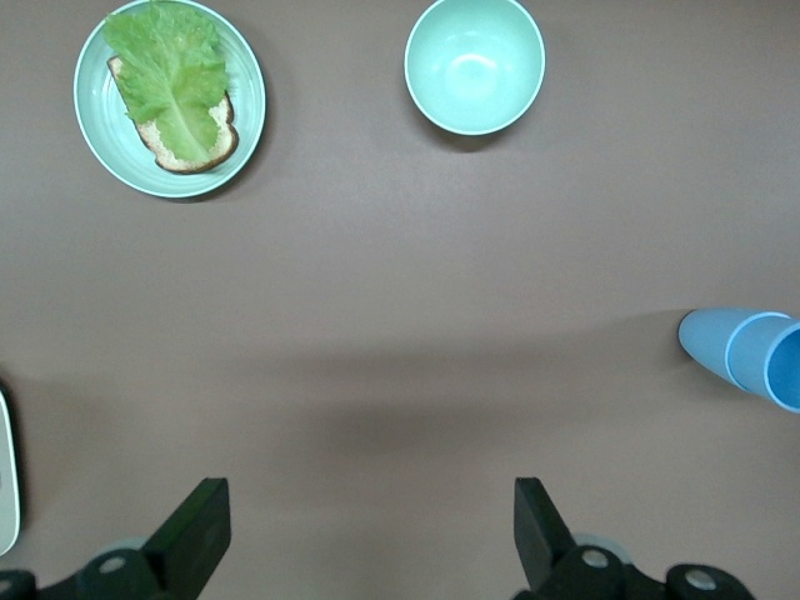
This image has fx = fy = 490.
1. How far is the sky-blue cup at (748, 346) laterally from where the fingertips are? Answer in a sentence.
In the left-right direction, the sky-blue cup at (748, 346) is displaced from the claw by 318 millimeters to the right.
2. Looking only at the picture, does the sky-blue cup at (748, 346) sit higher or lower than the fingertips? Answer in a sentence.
The sky-blue cup at (748, 346) is higher in the picture.
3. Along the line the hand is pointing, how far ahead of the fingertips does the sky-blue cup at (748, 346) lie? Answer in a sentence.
Along where the gripper points, the separation between its tips and the sky-blue cup at (748, 346) is 267 millimeters.
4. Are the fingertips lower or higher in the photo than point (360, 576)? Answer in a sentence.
In the photo, the fingertips appear higher than point (360, 576).
